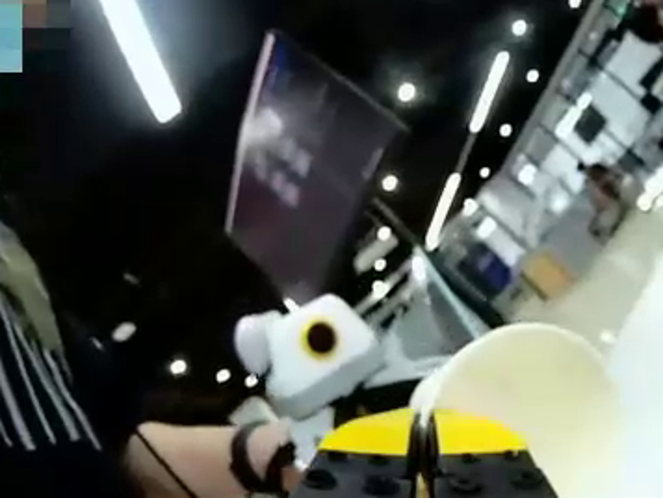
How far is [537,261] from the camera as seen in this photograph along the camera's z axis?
179.74 inches

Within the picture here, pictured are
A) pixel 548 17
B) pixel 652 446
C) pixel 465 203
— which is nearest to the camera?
pixel 652 446

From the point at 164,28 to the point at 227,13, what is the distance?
40.8 centimetres

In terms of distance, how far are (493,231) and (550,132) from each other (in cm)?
170.1

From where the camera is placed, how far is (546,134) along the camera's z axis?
4.76 m

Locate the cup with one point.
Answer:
(530, 391)

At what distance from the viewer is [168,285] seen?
348.8 centimetres

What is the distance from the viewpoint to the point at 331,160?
0.71m

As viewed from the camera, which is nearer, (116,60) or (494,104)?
(116,60)

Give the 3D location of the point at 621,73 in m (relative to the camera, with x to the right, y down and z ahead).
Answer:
(3.576, -2.294, 3.657)

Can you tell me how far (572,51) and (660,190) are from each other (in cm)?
232.2

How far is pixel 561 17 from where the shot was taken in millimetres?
3867

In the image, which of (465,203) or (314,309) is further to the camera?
(465,203)

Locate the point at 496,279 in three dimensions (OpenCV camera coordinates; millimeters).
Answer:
(2432, 471, 5472)

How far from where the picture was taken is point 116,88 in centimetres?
191.3

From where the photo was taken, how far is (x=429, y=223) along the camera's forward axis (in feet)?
19.92

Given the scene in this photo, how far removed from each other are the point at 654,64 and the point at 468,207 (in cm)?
347.3

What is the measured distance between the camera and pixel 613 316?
257.2 cm
